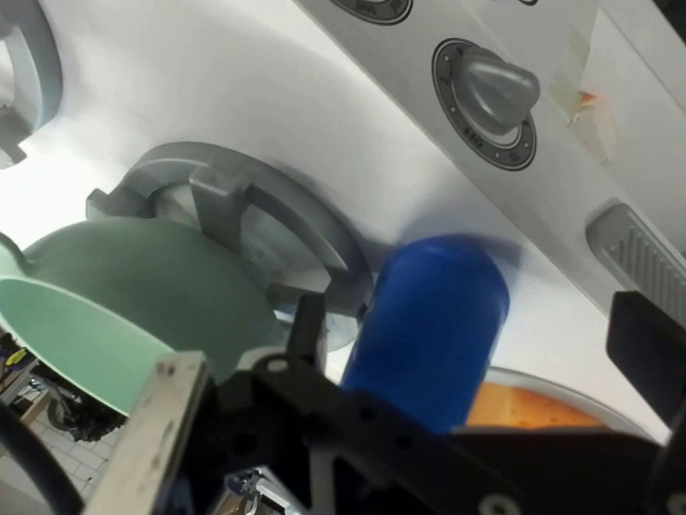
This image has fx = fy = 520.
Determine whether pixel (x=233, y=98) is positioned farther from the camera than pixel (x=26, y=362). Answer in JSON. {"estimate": false}
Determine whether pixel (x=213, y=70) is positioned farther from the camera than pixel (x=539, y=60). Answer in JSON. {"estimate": false}
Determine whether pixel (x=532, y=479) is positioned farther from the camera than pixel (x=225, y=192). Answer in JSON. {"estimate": false}
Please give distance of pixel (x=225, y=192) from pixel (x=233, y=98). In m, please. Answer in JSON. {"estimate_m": 0.033}
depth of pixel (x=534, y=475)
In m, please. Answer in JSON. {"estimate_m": 0.085}
